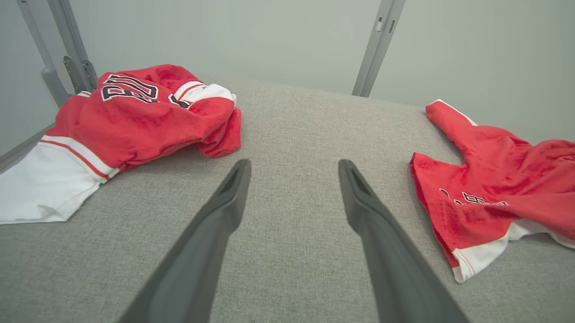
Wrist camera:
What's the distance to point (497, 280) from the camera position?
7 inches
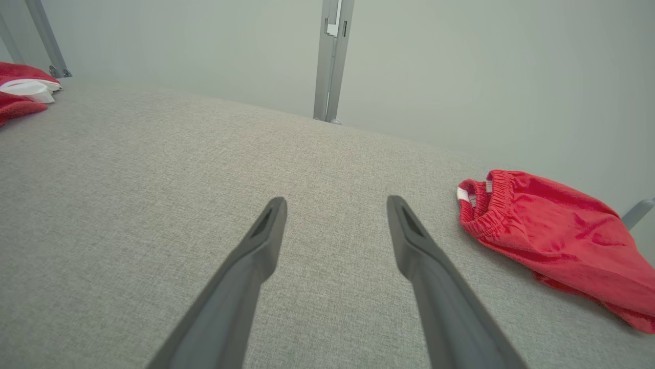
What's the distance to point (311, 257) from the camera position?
9 inches
